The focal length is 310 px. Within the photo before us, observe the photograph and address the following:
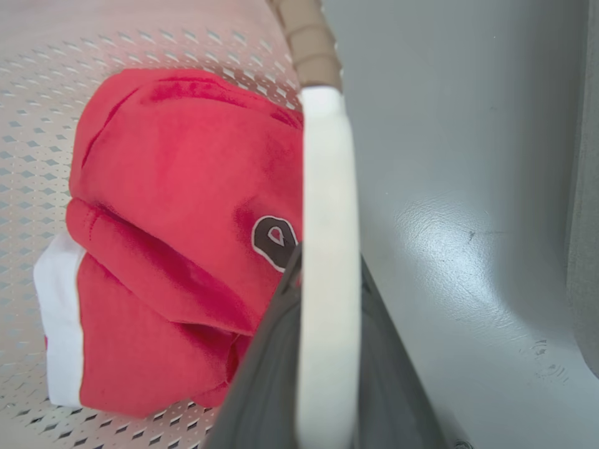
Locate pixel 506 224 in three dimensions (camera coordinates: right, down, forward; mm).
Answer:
(239, 0, 337)

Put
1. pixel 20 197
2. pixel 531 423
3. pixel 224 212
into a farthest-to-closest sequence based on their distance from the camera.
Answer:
pixel 531 423, pixel 20 197, pixel 224 212

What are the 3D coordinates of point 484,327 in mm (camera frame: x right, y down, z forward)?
(214, 119, 340)

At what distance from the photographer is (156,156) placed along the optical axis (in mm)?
166

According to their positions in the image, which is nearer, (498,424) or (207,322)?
(207,322)

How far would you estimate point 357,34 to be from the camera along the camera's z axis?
40.0 cm

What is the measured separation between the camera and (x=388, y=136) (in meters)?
0.383

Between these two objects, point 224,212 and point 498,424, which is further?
point 498,424

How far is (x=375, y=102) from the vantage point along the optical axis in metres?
0.387

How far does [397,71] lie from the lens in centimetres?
38.1

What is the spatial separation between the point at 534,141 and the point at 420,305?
23.0 cm

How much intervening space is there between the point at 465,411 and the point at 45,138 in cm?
48.9

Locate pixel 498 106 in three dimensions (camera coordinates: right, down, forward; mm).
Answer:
(233, -138, 343)

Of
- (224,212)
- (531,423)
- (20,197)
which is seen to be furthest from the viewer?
(531,423)

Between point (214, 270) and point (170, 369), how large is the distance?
0.206 ft

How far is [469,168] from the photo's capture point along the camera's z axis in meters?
0.352

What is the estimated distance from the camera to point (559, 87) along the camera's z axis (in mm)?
322

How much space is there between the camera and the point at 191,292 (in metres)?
0.159

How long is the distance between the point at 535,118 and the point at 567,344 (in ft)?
0.836

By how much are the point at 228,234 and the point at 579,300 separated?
0.892 feet

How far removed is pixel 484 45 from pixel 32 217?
48.6cm

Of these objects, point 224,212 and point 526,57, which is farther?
point 526,57

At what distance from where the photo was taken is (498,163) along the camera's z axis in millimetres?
341
